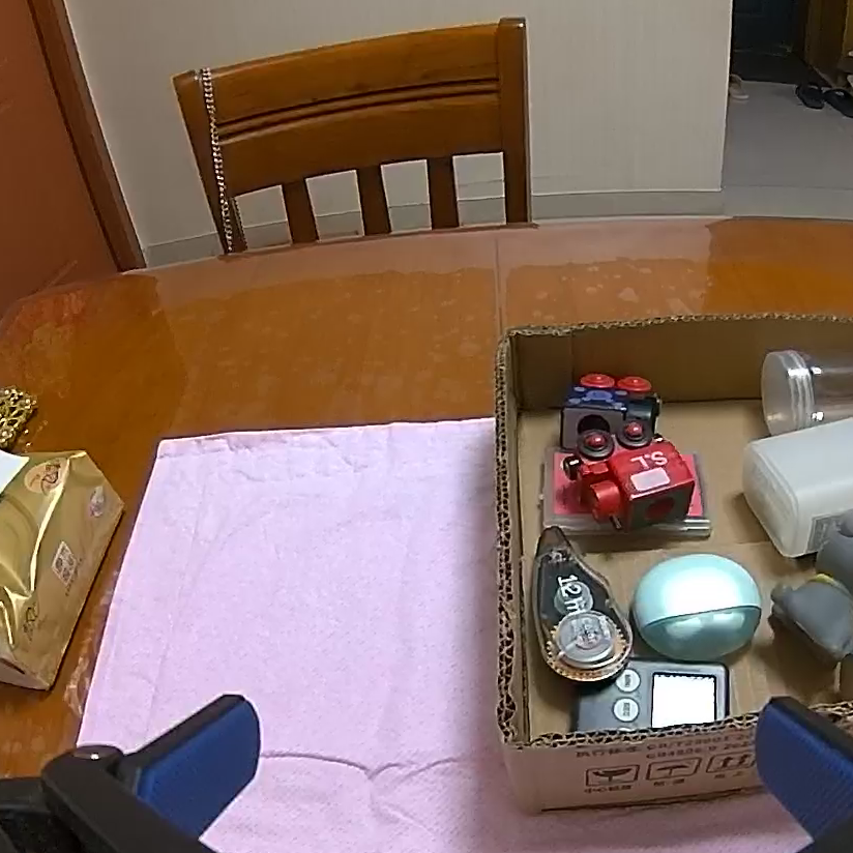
Question: If the pink cloth at x=331, y=551 stays put, which way does the cardboard box at x=725, y=763 go to reach it, right or left?
Answer: Left.

Question: The red toy train at x=637, y=483 needs to end up where the pink cloth at x=331, y=551 is; how far left/right, up/down and forward/back should it go by the camera's axes?
Answer: Left by 15.7 centimetres, down by 3.4 centimetres and forward by 5.1 centimetres.

Question: Which way does the small black timer need to move, left or right, to be horizontally centred in the photo?
Answer: Left.

